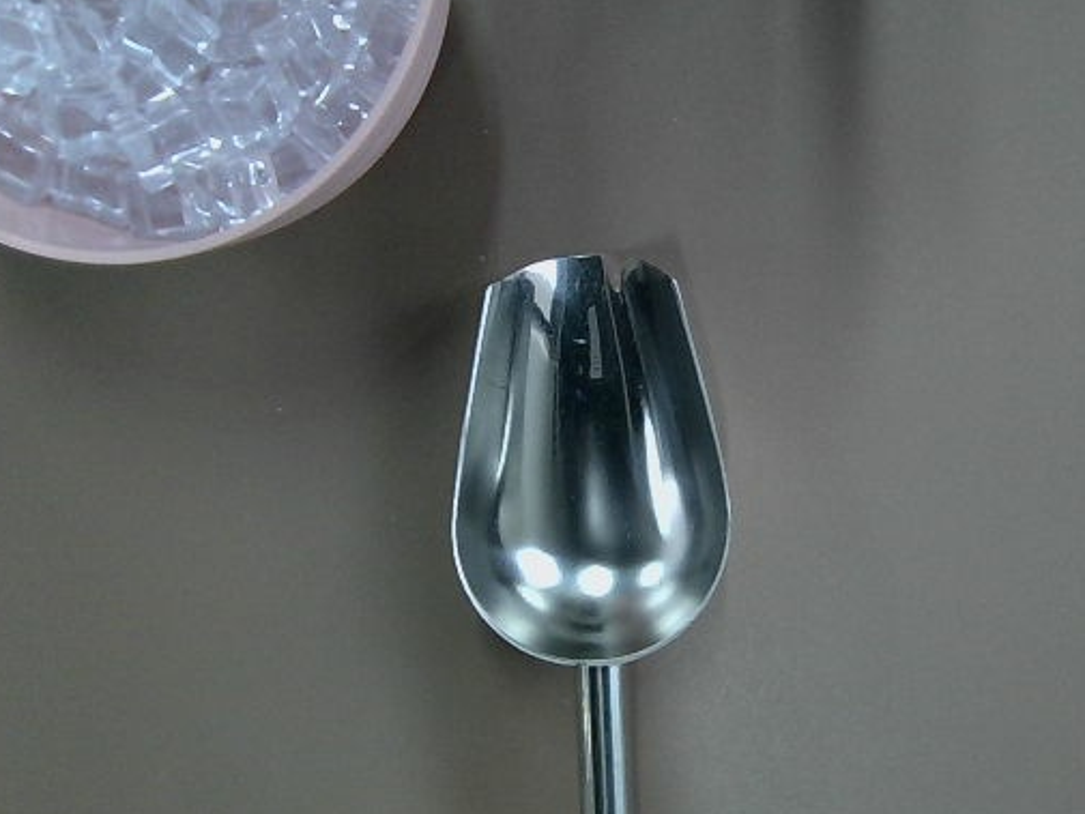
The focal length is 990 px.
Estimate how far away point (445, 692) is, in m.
0.39
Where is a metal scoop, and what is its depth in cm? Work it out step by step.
Location: (589, 490)
Edges: (471, 598), (707, 598)
Apparent size = 707 - 471 = 236 px
True size: about 8.1 cm
Depth = focal length * true size / apparent size = 990 * 8.1 / 236 = 34.0 cm
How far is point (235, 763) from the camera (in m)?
0.40
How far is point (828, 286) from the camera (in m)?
0.37
